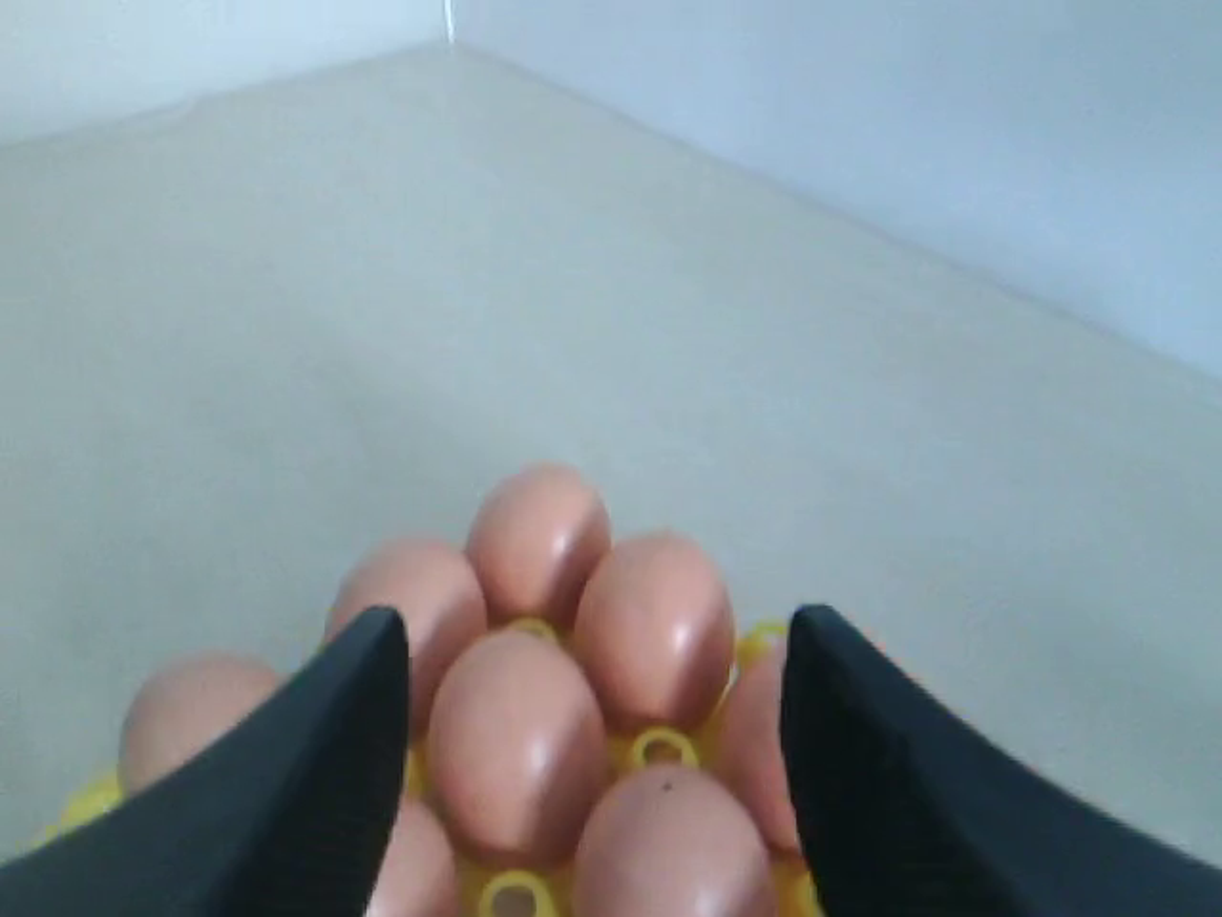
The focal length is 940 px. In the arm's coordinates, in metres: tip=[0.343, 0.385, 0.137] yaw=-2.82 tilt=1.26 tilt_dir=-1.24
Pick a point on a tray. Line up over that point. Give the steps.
Tray: pixel (665, 747)
Going straight down, the gripper lands: below the image
Error right in the image ≈ 0.014 m
Error up in the image ≈ 0.054 m
Image right, in the arm's axes = (cos(yaw), sin(yaw)) = (cos(-2.82), sin(-2.82)) = (-0.949, -0.316)
Image up, in the arm's axes = (-sin(yaw), cos(yaw)) = (0.316, -0.949)
Move = error right * image right + error up * image up = 0.014 * (-0.949, -0.316) + 0.054 * (0.316, -0.949) = (0.004, -0.056) m
Goal = tip + move = (0.343, 0.385) + (0.004, -0.056) = (0.347, 0.329) m
Distance to move = sqrt(0.004^2 + (-0.056)^2) = 0.056 m
Lined up to begin with (within 0.02 m)? 0.056 >= 0.02, so no
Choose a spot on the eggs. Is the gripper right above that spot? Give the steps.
Eggs: pixel (518, 734)
Going straight down, the gripper lands: below the image
Error right in the image ≈ -0.020 m
Error up in the image ≈ 0.045 m
Image right, in the arm's axes = (cos(yaw), sin(yaw)) = (cos(-2.82), sin(-2.82)) = (-0.949, -0.316)
Image up, in the arm's axes = (-sin(yaw), cos(yaw)) = (0.316, -0.949)
Move = error right * image right + error up * image up = -0.020 * (-0.949, -0.316) + 0.045 * (0.316, -0.949) = (0.033, -0.036) m
Goal = tip + move = (0.343, 0.385) + (0.033, -0.036) = (0.376, 0.349) m
Distance to move = sqrt(0.033^2 + (-0.036)^2) = 0.049 m
Lined up (within 0.02 m)? 0.049 >= 0.02, so no
